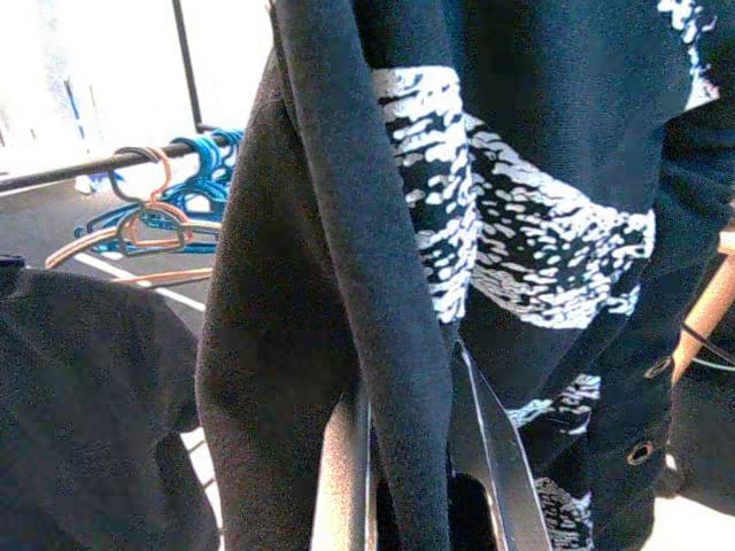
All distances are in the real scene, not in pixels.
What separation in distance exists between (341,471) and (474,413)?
0.82 inches

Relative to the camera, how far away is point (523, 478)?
0.219ft

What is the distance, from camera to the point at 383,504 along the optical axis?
0.226ft

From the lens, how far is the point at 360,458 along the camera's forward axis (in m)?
0.067

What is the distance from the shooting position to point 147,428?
0.520 m

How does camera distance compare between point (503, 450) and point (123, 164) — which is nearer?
point (503, 450)

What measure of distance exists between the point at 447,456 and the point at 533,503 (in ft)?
0.042

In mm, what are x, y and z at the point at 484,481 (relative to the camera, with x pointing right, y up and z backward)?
(16, -29, -65)

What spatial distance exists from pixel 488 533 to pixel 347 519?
0.064 feet

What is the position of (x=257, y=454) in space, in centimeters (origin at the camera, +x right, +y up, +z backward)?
(-2.7, -4.3, -11.2)

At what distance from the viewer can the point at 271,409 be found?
0.110 m

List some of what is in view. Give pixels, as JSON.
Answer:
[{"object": "black cloth", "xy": [368, 263]}]

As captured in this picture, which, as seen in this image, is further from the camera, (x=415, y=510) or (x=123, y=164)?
(x=123, y=164)

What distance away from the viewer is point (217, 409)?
0.371ft

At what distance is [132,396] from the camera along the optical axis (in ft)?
1.657

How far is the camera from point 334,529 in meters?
0.062
